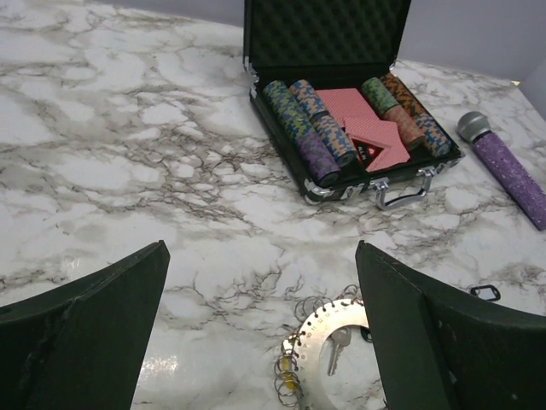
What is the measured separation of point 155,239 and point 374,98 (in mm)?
411

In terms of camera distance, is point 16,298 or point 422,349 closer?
point 422,349

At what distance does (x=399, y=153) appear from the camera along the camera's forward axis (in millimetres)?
501

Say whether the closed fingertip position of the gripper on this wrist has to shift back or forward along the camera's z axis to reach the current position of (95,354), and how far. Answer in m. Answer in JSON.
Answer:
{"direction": "back", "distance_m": 0.058}

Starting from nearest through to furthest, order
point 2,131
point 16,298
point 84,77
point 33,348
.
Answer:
point 33,348 < point 16,298 < point 2,131 < point 84,77

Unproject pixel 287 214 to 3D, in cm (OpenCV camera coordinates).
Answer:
(1.5, 0.7, 41.5)

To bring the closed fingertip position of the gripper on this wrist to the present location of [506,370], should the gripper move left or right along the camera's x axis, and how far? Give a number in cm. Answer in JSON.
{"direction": "right", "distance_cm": 4.5}

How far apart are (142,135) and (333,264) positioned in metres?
0.286

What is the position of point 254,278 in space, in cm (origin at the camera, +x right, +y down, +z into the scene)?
(-2.2, 7.4, 35.8)

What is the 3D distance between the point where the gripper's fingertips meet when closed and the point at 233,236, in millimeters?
233

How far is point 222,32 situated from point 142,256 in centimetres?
58.0

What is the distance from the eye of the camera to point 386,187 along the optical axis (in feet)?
1.459

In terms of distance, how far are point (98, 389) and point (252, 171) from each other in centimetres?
35.9

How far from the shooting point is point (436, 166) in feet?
1.636

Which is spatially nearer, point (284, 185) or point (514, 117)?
point (284, 185)

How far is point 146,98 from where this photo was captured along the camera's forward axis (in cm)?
45.6

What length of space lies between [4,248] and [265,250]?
0.251 metres

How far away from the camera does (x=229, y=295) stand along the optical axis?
1.117 ft

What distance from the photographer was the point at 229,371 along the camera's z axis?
0.992 ft

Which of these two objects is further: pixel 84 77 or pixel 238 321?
pixel 84 77

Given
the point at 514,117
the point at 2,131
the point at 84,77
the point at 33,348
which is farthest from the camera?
the point at 514,117

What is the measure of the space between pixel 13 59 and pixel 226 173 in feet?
1.033

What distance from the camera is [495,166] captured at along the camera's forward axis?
572 mm

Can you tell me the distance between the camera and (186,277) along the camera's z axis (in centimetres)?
33.9

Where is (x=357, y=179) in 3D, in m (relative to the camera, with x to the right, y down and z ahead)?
(0.106, -0.037, 0.428)

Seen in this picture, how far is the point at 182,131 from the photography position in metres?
0.442

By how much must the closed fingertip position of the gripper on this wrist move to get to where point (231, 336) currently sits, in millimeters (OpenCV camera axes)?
(-36, 103, 170)
